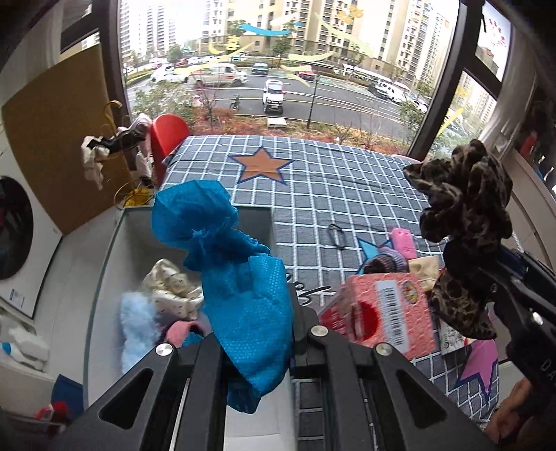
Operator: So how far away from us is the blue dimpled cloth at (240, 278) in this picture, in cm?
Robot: 9.1 cm from the camera.
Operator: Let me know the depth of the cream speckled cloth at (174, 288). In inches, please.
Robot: I'd say 9.2 in.
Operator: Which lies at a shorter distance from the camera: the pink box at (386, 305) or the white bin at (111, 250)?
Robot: That would be the pink box.
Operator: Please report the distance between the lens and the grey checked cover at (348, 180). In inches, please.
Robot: It's 18.6 in away.
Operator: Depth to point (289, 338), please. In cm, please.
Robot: About 7.7 cm from the camera.
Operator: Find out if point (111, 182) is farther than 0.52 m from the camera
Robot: yes
